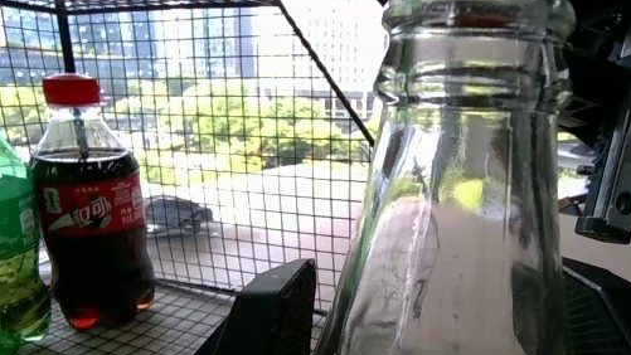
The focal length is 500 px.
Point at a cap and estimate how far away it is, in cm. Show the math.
Position in the image: (63, 90)
Endpoints: (71, 73), (71, 105)
Span in the image = 105 - 73 = 32 px
Actual span ≈ 1.8 cm
Distance from the camera = focal length * actual span / span in the image = 500 * 1.8 / 32 = 28.1 cm
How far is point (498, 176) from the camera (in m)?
0.074
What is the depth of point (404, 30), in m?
0.074
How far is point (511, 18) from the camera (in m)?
0.070
